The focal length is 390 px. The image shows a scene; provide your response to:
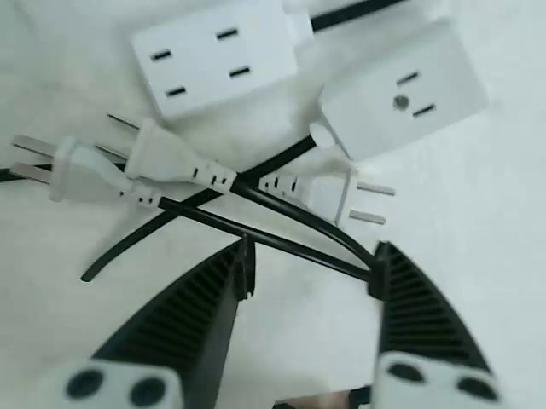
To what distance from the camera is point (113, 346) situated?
0.09 m

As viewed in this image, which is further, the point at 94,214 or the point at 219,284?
the point at 94,214

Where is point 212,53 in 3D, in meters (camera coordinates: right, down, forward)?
(-0.017, -0.044, 0.118)

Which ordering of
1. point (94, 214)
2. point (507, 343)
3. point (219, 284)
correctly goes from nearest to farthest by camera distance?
point (219, 284), point (94, 214), point (507, 343)

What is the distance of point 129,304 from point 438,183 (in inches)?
6.16

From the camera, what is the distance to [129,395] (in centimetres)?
6.9

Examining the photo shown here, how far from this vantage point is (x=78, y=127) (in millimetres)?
152

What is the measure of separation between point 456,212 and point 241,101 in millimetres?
100

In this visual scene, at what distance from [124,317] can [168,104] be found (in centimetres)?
12.6

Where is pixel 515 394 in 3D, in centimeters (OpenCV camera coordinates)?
(14.0, 11.1, 21.8)

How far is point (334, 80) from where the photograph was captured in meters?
0.13

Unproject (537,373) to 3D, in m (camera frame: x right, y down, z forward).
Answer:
(0.146, 0.095, 0.209)

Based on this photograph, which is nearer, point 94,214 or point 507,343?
point 94,214

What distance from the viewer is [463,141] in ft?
0.49

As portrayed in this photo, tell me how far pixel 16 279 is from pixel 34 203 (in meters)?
0.05

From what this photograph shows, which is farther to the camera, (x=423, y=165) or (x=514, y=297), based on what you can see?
(x=514, y=297)

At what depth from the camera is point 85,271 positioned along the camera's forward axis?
0.18 metres

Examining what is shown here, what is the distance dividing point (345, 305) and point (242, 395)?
0.301ft

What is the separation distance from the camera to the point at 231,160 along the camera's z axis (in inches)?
6.14

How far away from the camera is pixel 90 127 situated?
0.15m

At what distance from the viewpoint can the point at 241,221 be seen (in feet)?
0.56

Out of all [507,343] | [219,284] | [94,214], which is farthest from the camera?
[507,343]

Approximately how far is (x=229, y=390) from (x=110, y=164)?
15.2 cm
